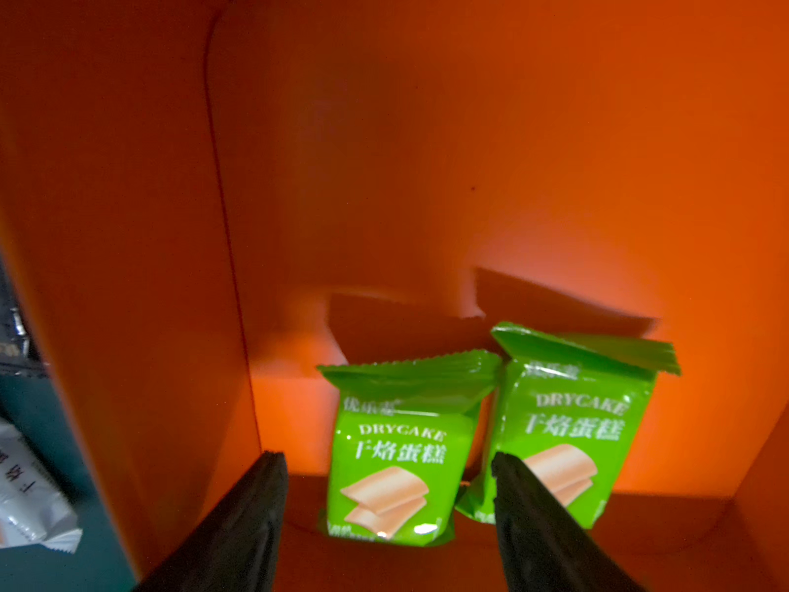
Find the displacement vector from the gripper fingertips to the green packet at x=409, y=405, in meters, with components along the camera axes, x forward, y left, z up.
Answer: (0.006, -0.005, 0.017)
